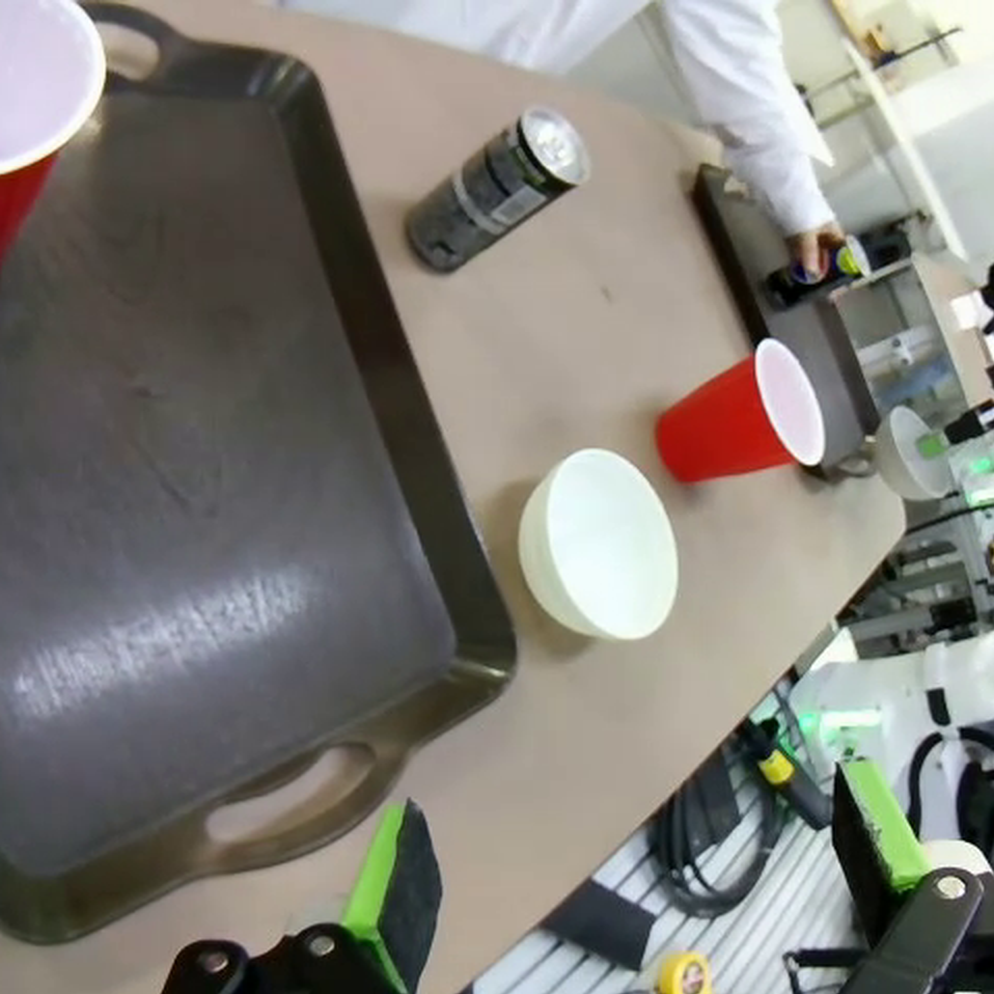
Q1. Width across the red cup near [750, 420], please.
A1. 0.079 meters.

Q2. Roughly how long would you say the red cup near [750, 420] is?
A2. 0.124 meters.

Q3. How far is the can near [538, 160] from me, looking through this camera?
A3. 0.370 meters.

